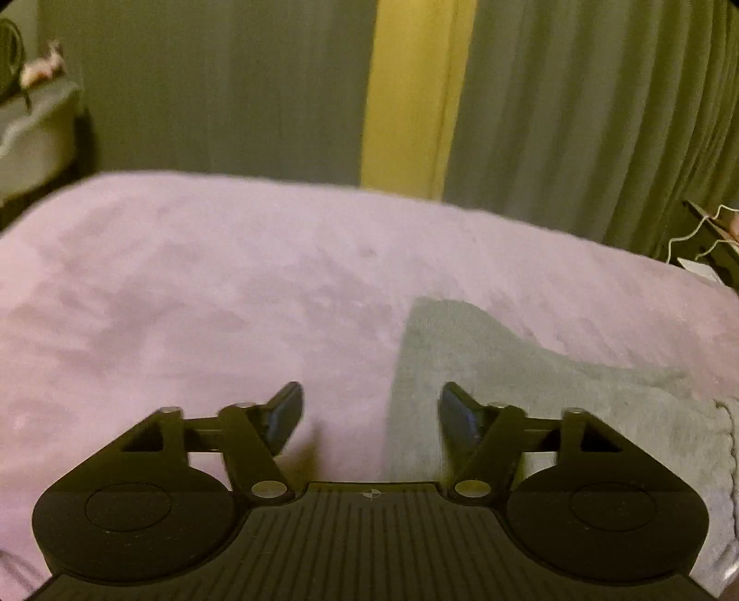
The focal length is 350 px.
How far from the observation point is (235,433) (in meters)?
0.08

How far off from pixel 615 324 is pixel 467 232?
0.23 m

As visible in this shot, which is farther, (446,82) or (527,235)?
(446,82)

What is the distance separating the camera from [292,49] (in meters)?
0.83

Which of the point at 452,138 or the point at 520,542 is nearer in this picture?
the point at 520,542

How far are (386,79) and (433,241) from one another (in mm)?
760

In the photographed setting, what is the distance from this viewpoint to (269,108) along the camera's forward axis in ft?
3.15

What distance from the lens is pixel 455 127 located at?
97.8 centimetres

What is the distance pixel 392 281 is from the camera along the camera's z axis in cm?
34.8

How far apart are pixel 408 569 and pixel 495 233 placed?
1.544 ft

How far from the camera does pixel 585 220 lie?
1.11m

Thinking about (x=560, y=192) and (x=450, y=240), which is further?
(x=560, y=192)

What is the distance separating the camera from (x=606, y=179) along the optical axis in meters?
0.99

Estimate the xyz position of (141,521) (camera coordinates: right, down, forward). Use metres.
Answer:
(-0.043, 0.039, 0.043)

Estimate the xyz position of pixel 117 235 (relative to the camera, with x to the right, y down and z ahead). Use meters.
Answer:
(-0.330, -0.094, 0.344)

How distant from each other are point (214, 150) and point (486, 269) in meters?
1.10

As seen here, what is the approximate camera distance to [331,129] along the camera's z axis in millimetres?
999

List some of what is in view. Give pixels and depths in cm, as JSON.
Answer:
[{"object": "pink bed", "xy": [185, 287], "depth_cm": 29.4}]
